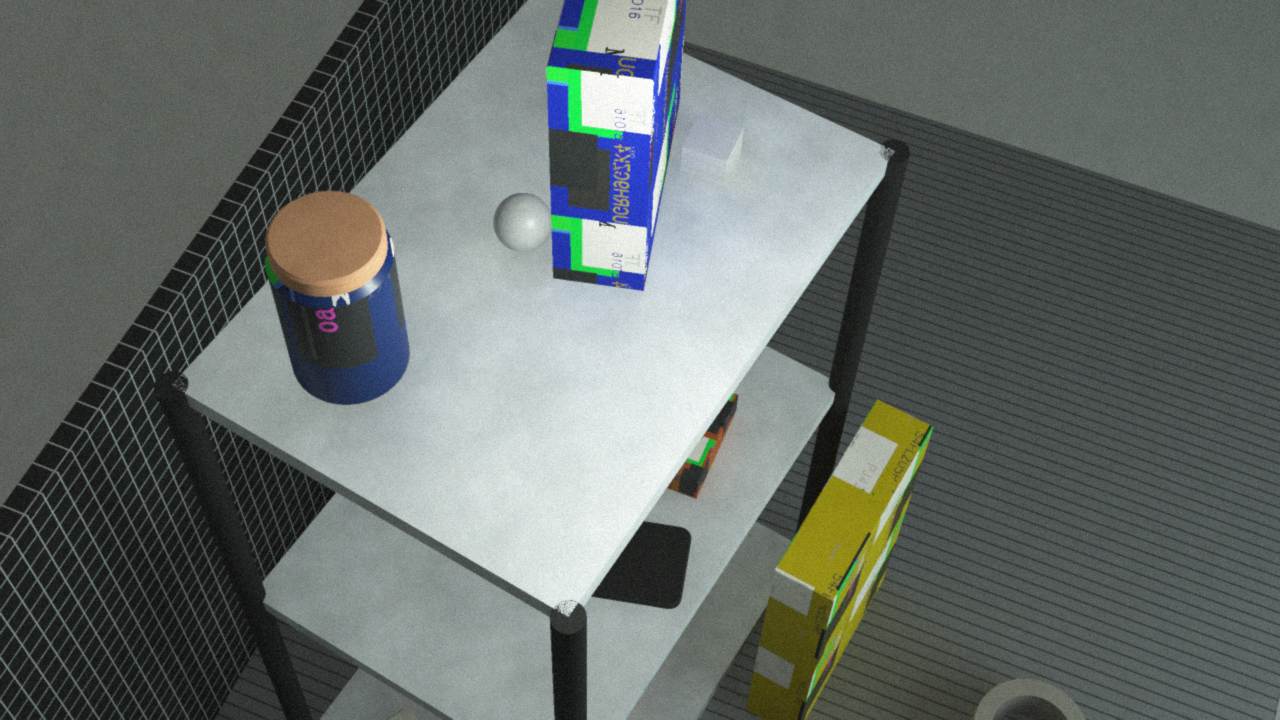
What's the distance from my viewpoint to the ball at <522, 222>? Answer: Somewhere near 1.11 m.
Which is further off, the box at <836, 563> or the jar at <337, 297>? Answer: Probably the box.
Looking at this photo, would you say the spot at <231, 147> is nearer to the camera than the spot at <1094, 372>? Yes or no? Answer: No
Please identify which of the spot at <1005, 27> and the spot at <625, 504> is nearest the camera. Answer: The spot at <625, 504>, by the look of it.
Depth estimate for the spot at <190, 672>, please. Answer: Estimated at 1.51 m.
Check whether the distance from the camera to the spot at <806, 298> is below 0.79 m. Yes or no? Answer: No
